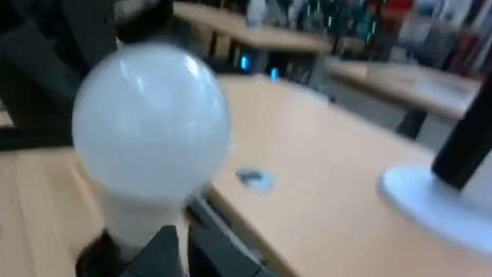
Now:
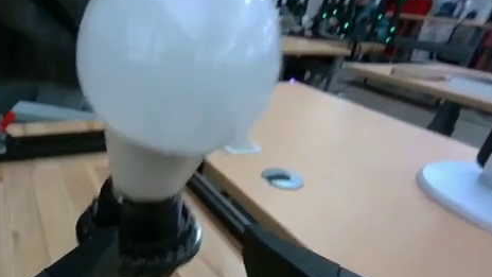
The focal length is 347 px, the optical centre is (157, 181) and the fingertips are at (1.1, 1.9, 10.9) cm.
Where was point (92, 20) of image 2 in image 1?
[85, 104]
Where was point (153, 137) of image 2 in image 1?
[134, 188]
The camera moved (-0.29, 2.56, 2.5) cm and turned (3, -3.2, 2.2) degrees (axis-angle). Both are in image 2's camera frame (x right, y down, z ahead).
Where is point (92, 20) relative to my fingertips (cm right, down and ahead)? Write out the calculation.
Match in image 1: (85, 104)
Lens distortion: small
With the camera's turn undone = (85, 104) rotated by (-3, 3.2, -2.2) degrees = (103, 126)
Disparity in y = 126 - 20 = 106 px
Pixels from centre = 126 - 181 = -55 px
Depth = (focal length × move down - pixels from centre × move ahead) / disparity = (347 × 2.56 - (-55) × 2.5) / 106 = (888.32 - (-137.5)) / 106 = 1025.82 / 106 = 9.7 cm
Right of the camera = (x - centre x) × depth / focal length = (92 - 157) × 9.7 / 347 = -1.8 cm
Down from the camera = (y - centre y) × depth / focal length = (20 - 181) × 9.7 / 347 = -4.5 cm
From the fingertips = (right, down, depth) - fingertips = (-1.8, -4.5, 9.7) - (1.1, 1.9, 10.9) = (-2.9, -6.4, -1.2) cm
Between the fingers? no
